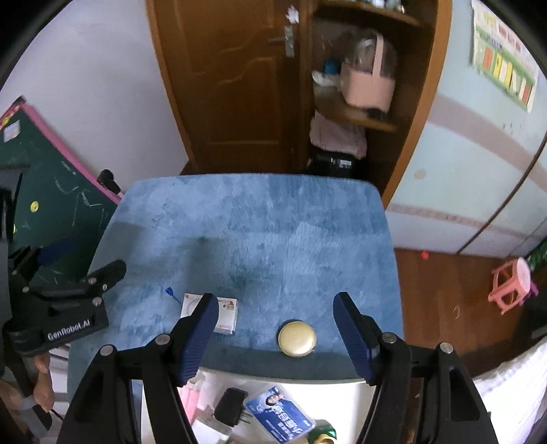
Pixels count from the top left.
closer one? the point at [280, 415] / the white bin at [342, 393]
the point at [280, 415]
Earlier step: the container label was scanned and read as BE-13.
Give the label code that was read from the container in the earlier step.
BE-13
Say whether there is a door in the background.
Yes, there is a brown door in the background.
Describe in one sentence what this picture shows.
A robot's black gripper is over a blue-grey wooden table with a few small objects on it and a white container of items at the near edge, in a room with a brown door and shelves.
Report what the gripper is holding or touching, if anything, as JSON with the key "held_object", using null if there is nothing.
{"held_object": null}
